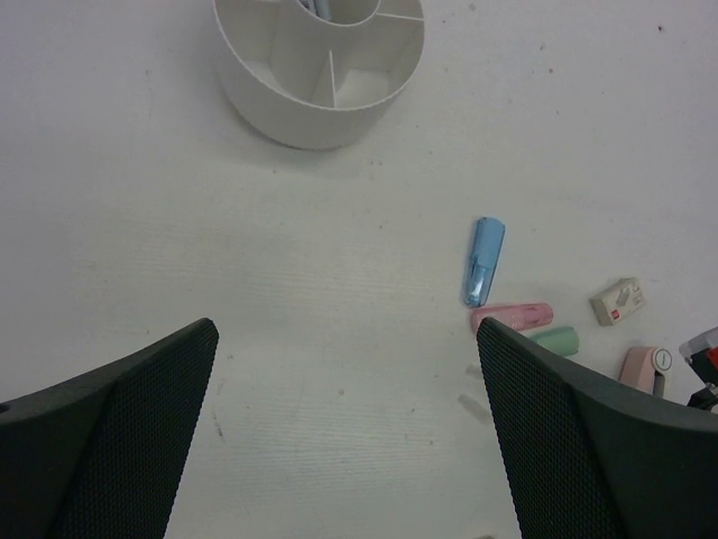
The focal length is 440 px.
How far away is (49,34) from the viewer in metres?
0.326

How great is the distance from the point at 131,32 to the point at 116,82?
0.149ft

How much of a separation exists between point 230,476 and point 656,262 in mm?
480

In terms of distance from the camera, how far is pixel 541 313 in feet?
1.353

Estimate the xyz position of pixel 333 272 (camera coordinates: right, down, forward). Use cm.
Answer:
(-2.7, 0.0, 36.8)

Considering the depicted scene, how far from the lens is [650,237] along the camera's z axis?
18.93 inches

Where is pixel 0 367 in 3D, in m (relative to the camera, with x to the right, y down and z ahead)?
(-0.246, 0.064, 0.290)

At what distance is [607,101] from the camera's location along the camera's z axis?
0.489 m

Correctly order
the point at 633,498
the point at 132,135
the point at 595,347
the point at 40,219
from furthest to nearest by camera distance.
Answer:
1. the point at 595,347
2. the point at 132,135
3. the point at 40,219
4. the point at 633,498

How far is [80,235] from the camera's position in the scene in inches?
12.39

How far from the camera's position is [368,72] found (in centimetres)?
36.6

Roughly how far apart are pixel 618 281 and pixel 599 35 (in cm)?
28.6

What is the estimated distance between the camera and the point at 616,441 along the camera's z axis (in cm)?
7.3

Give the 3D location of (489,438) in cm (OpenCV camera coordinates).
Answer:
(11.1, 14.8, 39.1)

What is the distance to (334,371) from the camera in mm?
357

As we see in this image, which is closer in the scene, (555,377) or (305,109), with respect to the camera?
(555,377)

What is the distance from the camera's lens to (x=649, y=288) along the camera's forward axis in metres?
0.471

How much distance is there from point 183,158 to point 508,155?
30.4 centimetres

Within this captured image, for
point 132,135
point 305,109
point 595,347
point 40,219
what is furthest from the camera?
point 595,347

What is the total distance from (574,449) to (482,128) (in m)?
0.397

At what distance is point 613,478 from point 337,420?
0.979 ft

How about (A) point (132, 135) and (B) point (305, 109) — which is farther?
(A) point (132, 135)

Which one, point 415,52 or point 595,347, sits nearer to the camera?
point 415,52
